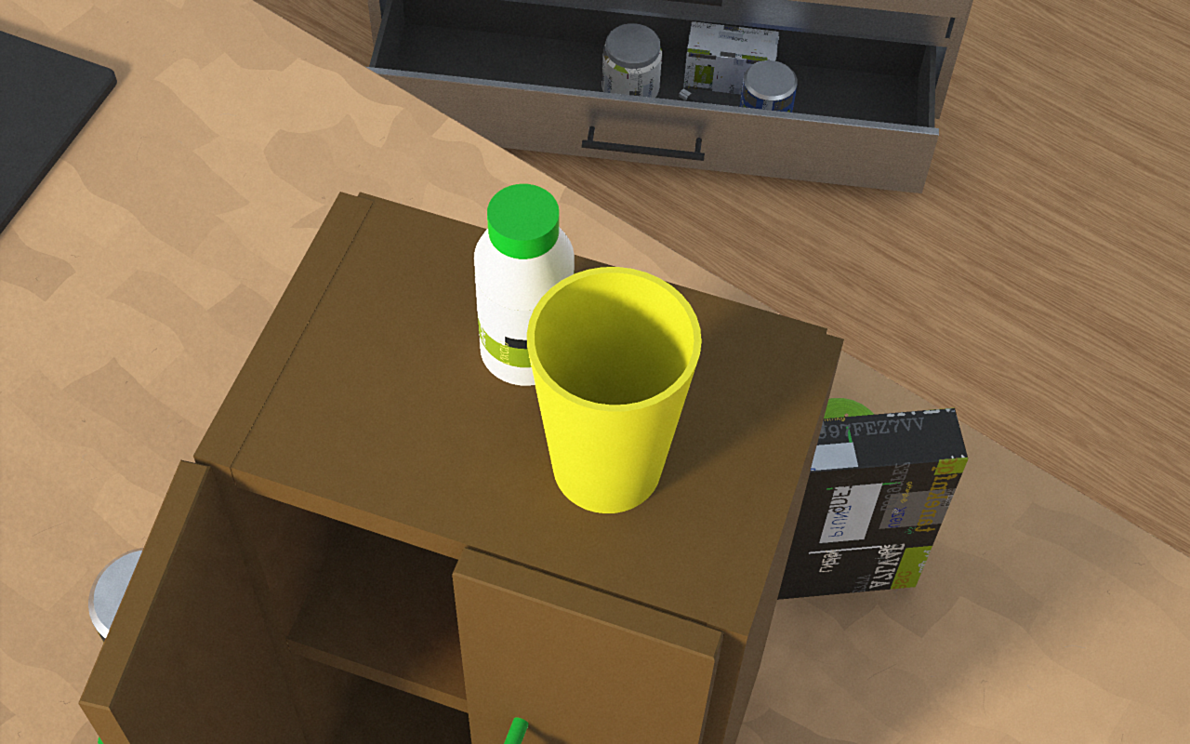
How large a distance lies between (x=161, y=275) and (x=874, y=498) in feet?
1.896

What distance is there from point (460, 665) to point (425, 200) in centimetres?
52.1

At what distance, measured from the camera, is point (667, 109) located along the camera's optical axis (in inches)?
89.39

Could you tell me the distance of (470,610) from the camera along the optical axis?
74.4 centimetres

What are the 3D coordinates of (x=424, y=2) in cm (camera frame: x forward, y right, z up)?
(246.4, -25.0, 54.1)

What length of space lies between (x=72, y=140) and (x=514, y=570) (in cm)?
78.1

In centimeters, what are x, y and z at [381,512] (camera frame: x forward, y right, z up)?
(73.4, -9.3, -6.1)

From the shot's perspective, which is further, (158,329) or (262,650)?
(158,329)

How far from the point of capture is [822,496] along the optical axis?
102.0 centimetres

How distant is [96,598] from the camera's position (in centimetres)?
99.8

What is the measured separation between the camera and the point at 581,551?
725 mm

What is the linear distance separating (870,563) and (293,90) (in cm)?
62.2

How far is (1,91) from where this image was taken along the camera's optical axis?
1.358 m

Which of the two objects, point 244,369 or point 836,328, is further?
point 836,328

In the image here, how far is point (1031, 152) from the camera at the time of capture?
242.0 centimetres

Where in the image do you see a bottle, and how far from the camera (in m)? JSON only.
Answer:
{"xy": [517, 274], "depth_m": 0.707}

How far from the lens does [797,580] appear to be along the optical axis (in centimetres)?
111.7

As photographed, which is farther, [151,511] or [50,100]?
[50,100]
